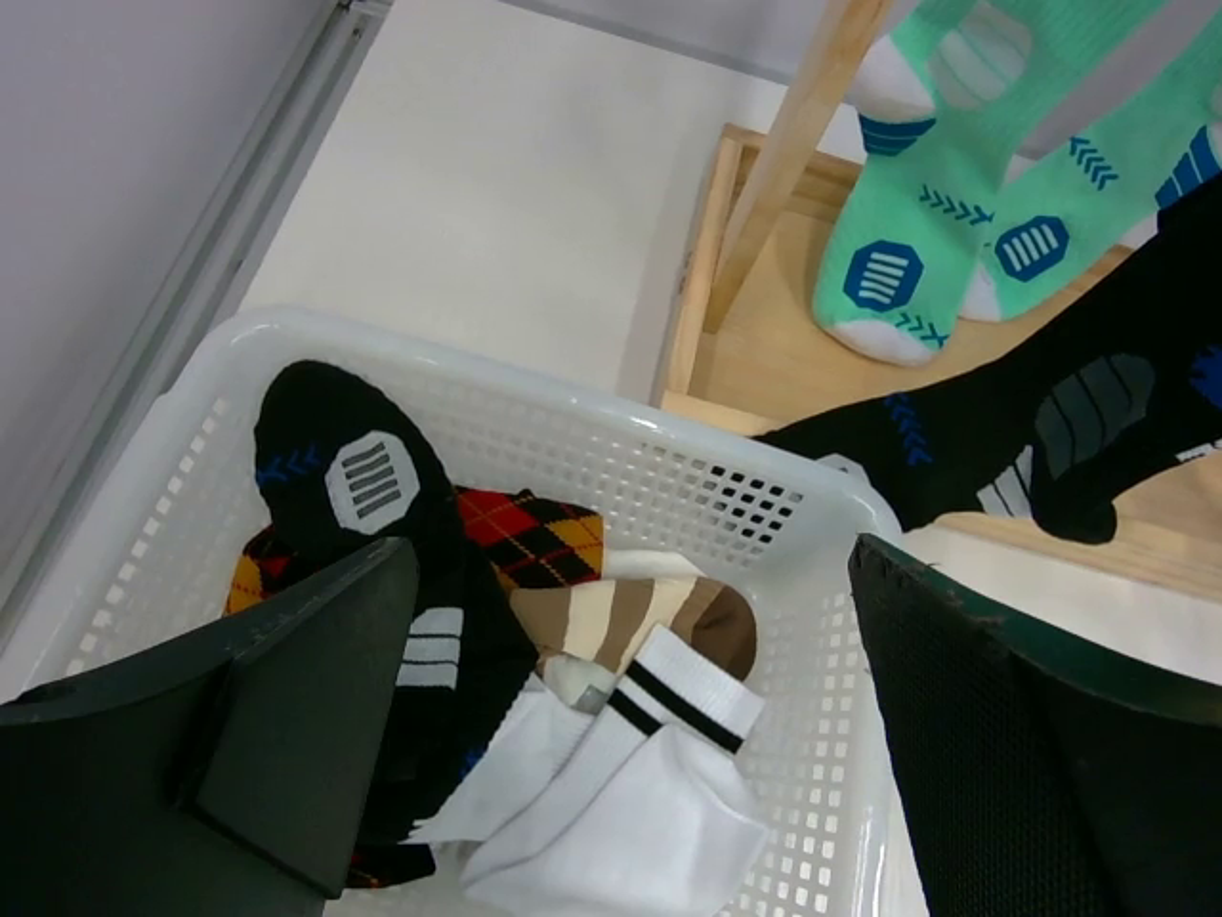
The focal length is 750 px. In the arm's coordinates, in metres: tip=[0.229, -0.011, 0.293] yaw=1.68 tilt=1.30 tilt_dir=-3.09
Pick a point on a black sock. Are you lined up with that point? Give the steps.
Black sock: at (1104, 400)
Where the gripper would land if lowered vertically: (544, 702)
Offset right in the picture: about 0.204 m
Offset up in the picture: about 0.096 m
Picture right, in the arm's axes = (cos(yaw), sin(yaw)) = (cos(1.68), sin(1.68)) = (-0.109, 0.994)
Picture up, in the arm's axes = (-sin(yaw), cos(yaw)) = (-0.994, -0.109)
Move = offset right * picture right + offset up * picture up = 0.204 * (-0.109, 0.994) + 0.096 * (-0.994, -0.109) = (-0.118, 0.192) m
Goal = tip + move = (0.229, -0.011) + (-0.118, 0.192) = (0.111, 0.181) m
Distance to move = sqrt((-0.118)^2 + 0.192^2) = 0.225 m
Lined up (within 0.02 m)? 0.225 >= 0.02, so no
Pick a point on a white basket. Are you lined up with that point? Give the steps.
White basket: at (770, 520)
Where the gripper would land if lowered vertically: (544, 702)
Offset right in the picture: about 0.115 m
Offset up in the picture: about 0.091 m
Picture right, in the arm's axes = (cos(yaw), sin(yaw)) = (cos(1.68), sin(1.68)) = (-0.109, 0.994)
Picture up, in the arm's axes = (-sin(yaw), cos(yaw)) = (-0.994, -0.109)
Move = offset right * picture right + offset up * picture up = 0.115 * (-0.109, 0.994) + 0.091 * (-0.994, -0.109) = (-0.103, 0.104) m
Goal = tip + move = (0.229, -0.011) + (-0.103, 0.104) = (0.126, 0.093) m
Distance to move = sqrt((-0.103)^2 + 0.104^2) = 0.146 m
Lined up (within 0.02 m)? 0.146 >= 0.02, so no
